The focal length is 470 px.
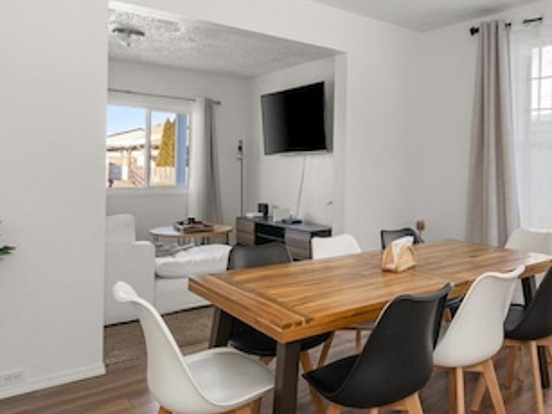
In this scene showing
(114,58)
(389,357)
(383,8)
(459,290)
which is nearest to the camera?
(389,357)

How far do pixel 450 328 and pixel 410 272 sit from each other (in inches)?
17.4

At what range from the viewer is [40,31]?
119 inches

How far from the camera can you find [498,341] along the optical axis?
2.00 meters

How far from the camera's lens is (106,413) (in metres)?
2.84

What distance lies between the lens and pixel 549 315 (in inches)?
83.7

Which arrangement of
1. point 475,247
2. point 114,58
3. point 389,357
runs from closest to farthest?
point 389,357
point 475,247
point 114,58

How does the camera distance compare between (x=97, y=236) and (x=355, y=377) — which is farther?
(x=97, y=236)

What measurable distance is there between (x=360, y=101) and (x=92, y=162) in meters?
2.27

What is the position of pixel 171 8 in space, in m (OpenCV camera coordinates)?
(-0.66, -1.35, 3.34)

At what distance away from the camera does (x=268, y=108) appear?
629 centimetres

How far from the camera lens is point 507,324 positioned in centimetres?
234

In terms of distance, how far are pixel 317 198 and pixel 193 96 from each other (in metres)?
2.43

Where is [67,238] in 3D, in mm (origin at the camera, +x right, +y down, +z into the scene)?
(-1153, 160, 3193)

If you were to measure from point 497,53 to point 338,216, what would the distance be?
6.69 feet

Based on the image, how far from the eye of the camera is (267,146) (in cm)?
651

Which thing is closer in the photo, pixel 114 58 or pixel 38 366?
pixel 38 366

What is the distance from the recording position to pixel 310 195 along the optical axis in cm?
610

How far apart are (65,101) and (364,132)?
2376 mm

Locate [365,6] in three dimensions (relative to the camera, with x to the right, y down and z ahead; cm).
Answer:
(79, -175, 392)

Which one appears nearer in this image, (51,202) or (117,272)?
(51,202)

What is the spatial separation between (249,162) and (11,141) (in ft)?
15.2

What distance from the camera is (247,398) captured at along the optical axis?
1.78 metres
